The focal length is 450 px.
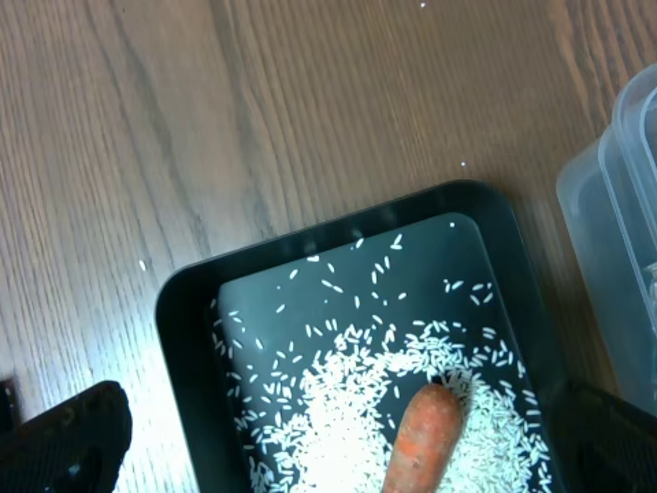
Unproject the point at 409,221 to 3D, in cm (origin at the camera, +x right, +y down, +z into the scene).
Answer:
(4.6, -1.4, 24.9)

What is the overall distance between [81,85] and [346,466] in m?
0.290

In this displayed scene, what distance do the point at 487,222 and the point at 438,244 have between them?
0.029 meters

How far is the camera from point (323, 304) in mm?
256

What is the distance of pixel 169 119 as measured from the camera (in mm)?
281

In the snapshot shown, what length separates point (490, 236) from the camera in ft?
0.787

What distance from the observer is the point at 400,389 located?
0.247m

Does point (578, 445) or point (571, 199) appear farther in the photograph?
point (571, 199)

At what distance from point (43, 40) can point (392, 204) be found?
0.860 ft

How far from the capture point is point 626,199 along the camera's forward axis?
0.165 meters

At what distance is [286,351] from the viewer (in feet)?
0.847

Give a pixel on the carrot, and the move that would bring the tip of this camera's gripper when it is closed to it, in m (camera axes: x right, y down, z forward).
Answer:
[424,436], offset (0.048, 0.060, 0.124)

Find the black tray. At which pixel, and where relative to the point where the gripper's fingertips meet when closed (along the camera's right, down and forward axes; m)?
(186, 315), offset (-0.080, 0.005, 0.156)

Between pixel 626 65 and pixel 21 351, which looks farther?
pixel 21 351

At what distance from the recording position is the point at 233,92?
0.902 feet

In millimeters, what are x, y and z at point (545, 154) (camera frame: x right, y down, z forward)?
(121, -52, 246)

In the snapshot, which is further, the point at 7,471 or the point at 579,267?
the point at 579,267

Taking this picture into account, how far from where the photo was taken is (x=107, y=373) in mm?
276

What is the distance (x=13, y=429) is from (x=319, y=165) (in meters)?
0.256
